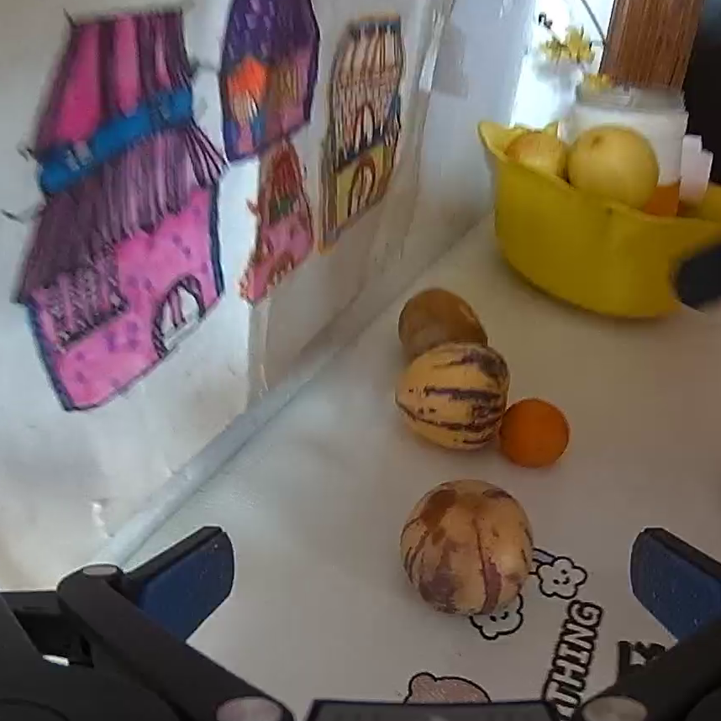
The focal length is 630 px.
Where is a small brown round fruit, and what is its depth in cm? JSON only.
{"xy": [465, 540], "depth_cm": 20.5}
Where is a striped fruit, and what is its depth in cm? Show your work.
Pixel: (451, 392)
Edges: (397, 387), (506, 401)
Span in pixels = sqrt((506 - 397)^2 + (401 - 387)^2) = 110 px
Physical span: about 5.0 cm
Distance = focal length * physical span / span in pixels = 630 * 5.0 / 110 = 28.6 cm
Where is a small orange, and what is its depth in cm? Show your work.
Pixel: (535, 434)
Edges: (500, 433), (569, 433)
Span in pixels = 569 - 500 = 69 px
Physical span: about 3.3 cm
Distance = focal length * physical span / span in pixels = 630 * 3.3 / 69 = 30.1 cm
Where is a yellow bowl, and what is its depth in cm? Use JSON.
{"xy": [601, 255], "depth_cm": 38.5}
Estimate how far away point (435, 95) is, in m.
0.353
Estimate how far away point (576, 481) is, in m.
0.296
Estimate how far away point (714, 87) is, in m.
0.639
